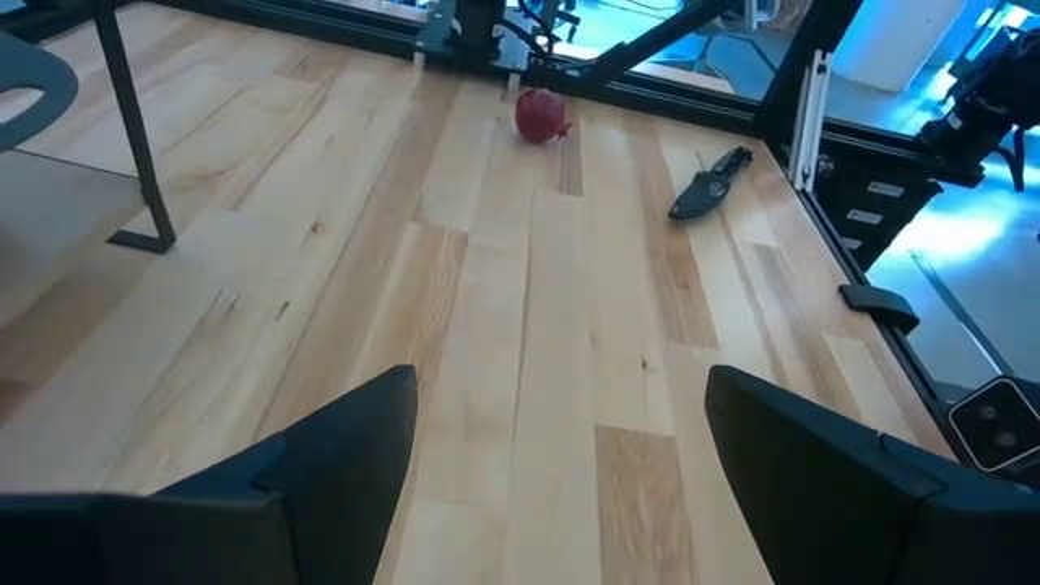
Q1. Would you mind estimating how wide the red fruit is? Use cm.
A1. Approximately 4.6 cm.

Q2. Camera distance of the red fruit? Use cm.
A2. Approximately 49.0 cm.

